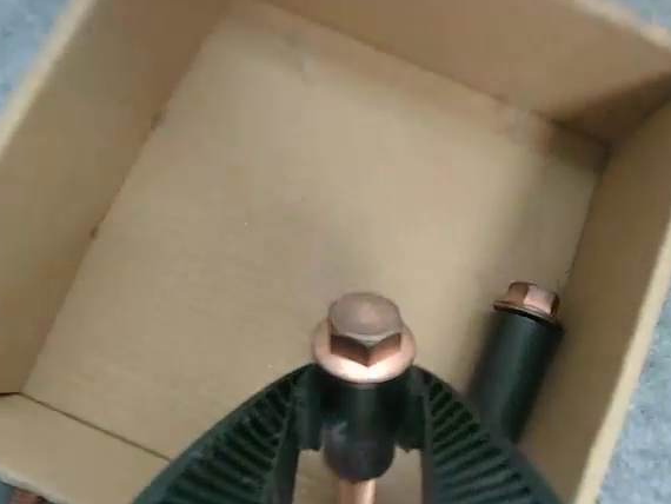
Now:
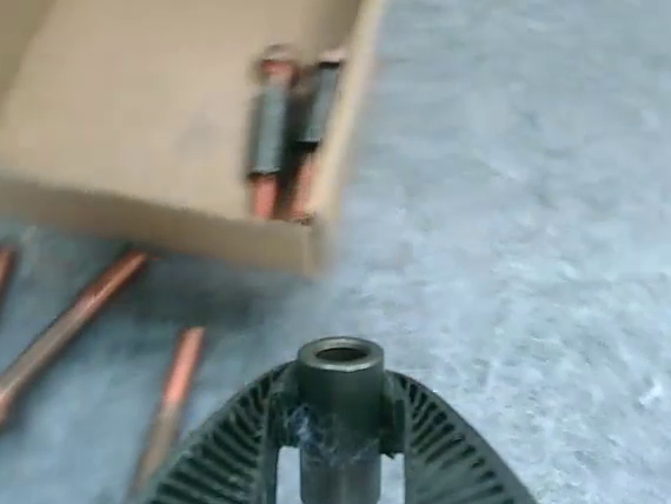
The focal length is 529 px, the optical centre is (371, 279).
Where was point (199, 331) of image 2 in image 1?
out of view
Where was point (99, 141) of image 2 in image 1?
[208, 338]
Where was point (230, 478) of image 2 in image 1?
on the gripper
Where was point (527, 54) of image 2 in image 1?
out of view
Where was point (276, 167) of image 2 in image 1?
hidden
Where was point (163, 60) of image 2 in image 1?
[305, 231]
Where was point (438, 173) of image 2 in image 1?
[638, 473]
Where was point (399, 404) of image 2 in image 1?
on the gripper
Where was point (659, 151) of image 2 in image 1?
out of view
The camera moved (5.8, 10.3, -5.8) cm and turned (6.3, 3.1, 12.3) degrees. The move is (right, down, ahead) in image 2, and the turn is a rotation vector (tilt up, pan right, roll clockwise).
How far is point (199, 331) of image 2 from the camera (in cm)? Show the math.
Same point in image 1: out of view, so can't triangulate
Estimated depth ~ 19.5 cm
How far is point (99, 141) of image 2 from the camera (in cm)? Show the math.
Same point in image 1: (208, 338)
Lens distortion: small
With the camera's turn undone = (208, 338) rotated by (-6.3, -3.1, -12.3) degrees = (196, 437)
Disparity in y = 437 - 141 = 296 px
Pixels from centre = 437 - 279 = 158 px
Depth = (focal length * move down - pixels from centre * move ahead) / disparity = (529 * 10.3 - 158 * (-5.8)) / 296 = (5448.7 - (-916.4)) / 296 = 6365.1 / 296 = 21.5 cm
